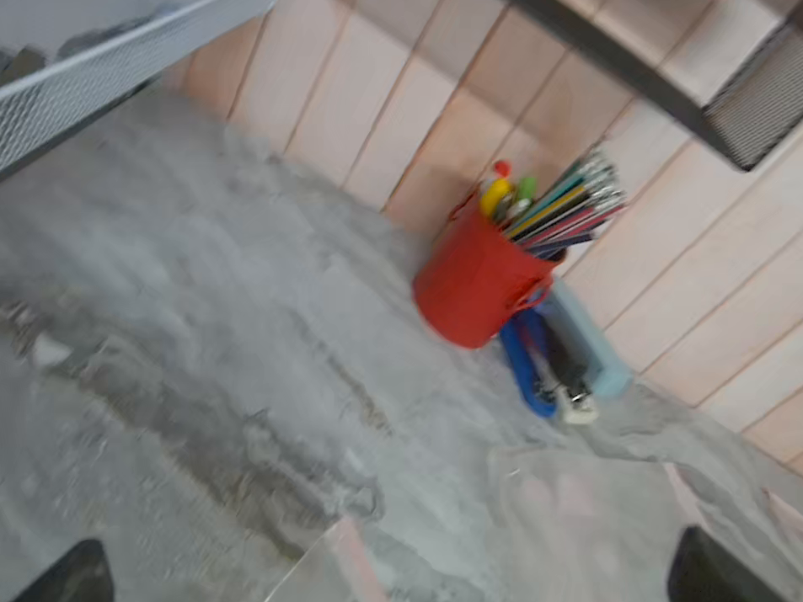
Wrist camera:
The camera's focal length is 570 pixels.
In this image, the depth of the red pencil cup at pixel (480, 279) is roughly 45.1 centimeters.
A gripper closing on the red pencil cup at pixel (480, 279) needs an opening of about 8.2 centimeters.
